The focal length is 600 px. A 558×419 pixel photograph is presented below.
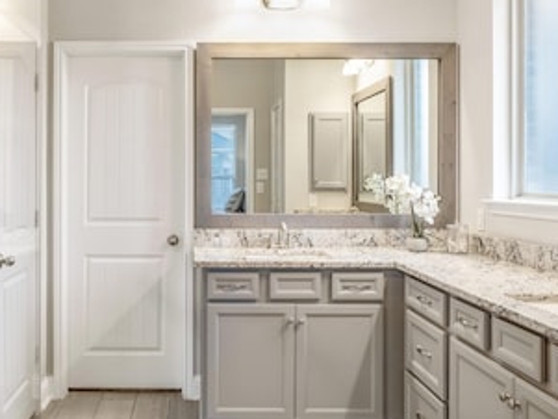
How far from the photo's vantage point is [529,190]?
312cm

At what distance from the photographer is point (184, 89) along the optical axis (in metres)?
3.39

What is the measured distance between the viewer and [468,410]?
2314mm

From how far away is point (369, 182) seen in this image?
3561mm

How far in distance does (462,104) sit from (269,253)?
1.40 m

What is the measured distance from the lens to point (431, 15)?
3554 mm

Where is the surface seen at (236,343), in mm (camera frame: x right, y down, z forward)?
(-214, 633, 2892)

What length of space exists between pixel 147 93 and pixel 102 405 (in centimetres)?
177

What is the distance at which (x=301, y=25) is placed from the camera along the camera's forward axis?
3474 mm

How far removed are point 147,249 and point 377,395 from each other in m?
1.46

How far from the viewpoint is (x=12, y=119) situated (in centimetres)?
195

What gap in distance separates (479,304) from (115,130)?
7.14 feet

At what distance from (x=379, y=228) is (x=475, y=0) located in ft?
4.41

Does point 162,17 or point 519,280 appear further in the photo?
point 162,17

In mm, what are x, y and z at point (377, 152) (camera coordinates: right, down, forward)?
(543, -329, 3531)

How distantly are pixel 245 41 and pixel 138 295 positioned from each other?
63.1 inches

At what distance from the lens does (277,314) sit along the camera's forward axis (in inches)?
114

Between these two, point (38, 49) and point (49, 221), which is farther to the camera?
point (49, 221)

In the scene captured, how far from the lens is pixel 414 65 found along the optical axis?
3568 mm

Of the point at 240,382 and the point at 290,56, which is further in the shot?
the point at 290,56

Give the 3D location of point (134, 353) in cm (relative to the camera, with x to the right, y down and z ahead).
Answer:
(-85, 84, 348)
